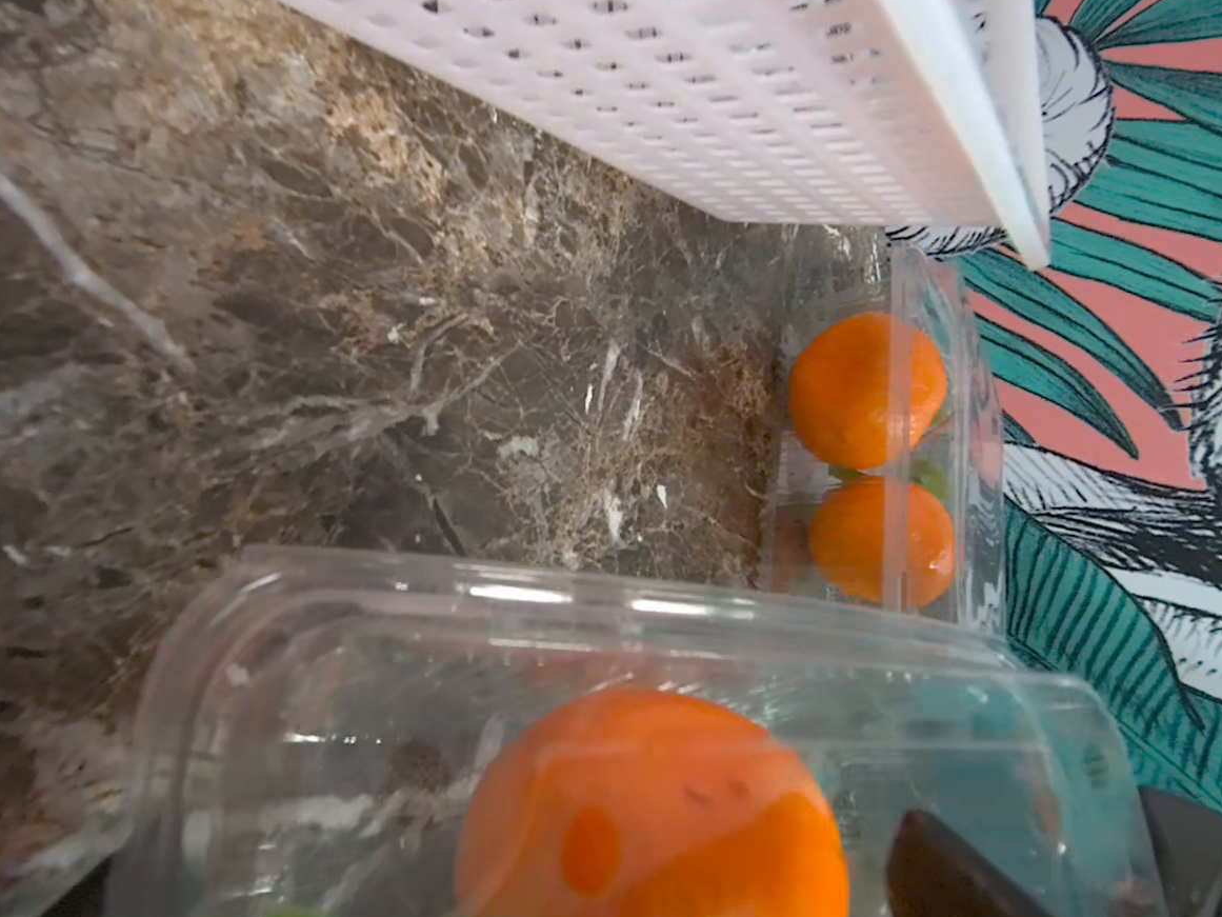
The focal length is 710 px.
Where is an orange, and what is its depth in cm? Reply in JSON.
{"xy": [858, 431], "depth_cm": 29.4}
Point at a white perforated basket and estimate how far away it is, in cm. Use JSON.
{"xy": [745, 10], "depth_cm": 10.4}
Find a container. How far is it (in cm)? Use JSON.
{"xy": [906, 550], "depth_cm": 28.0}
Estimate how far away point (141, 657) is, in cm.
11.0
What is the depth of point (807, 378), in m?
0.311
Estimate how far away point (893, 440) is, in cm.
28.4
